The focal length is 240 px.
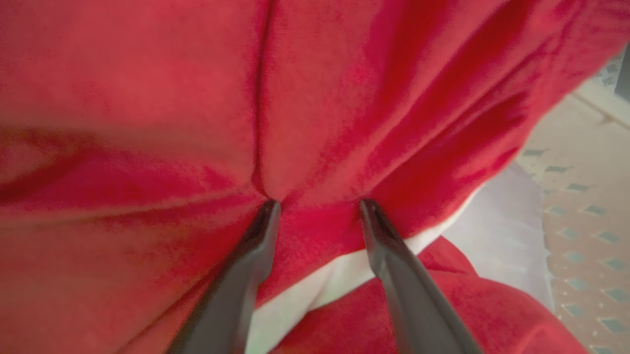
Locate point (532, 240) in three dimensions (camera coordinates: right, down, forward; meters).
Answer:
(0.113, 0.028, 0.122)

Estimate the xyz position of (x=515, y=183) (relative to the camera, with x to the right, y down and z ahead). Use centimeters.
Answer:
(9.2, -0.2, 10.8)

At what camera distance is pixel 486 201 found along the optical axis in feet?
0.413

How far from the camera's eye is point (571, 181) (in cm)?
8.7

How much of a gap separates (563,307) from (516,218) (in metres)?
0.047

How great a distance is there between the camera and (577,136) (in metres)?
0.071

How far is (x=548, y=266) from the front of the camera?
0.118m

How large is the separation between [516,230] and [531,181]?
0.038 m

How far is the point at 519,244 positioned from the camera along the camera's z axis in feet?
0.408

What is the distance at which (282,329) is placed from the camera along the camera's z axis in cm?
9.8

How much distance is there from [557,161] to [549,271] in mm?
71

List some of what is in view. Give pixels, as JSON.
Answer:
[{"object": "red fabric", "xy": [147, 98]}]

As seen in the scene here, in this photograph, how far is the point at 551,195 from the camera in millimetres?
100

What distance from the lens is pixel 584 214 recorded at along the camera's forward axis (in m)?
0.094
